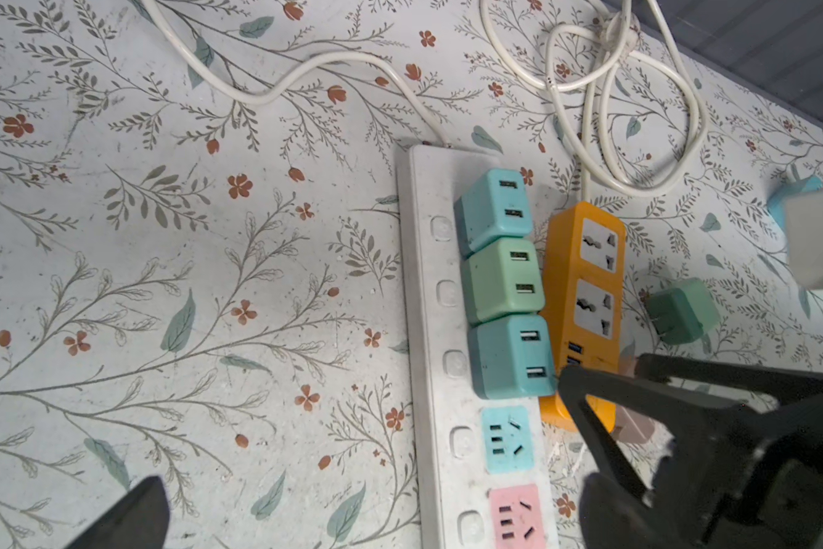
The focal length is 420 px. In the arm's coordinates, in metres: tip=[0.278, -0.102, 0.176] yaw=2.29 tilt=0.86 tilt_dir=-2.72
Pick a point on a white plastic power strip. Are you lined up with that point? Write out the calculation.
White plastic power strip: pixel (436, 173)
Spot straight below the gripper: (282, 450)
Offset right in the image ≈ 0.091 m
Offset up in the image ≈ 0.168 m
Image right, in the arm's axes = (cos(yaw), sin(yaw)) = (cos(2.29), sin(2.29)) = (-0.659, 0.752)
Image up, in the arm's axes = (-sin(yaw), cos(yaw)) = (-0.752, -0.659)
Move = offset right * image right + offset up * image up = 0.091 * (-0.659, 0.752) + 0.168 * (-0.752, -0.659) = (-0.186, -0.042) m
Goal = tip + move = (0.278, -0.102) + (-0.186, -0.042) = (0.092, -0.144) m
Length of the move = sqrt((-0.186)^2 + (-0.042)^2) = 0.191 m
Lined up (within 0.02 m)? 0.191 >= 0.02, so no
